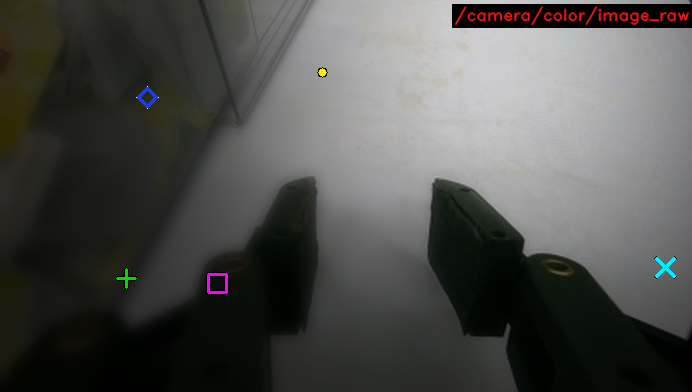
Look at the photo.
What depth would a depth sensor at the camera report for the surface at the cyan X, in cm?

about 11.5 centimetres

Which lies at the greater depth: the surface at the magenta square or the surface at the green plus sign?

the surface at the green plus sign

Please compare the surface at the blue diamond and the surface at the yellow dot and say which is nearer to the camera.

the surface at the blue diamond

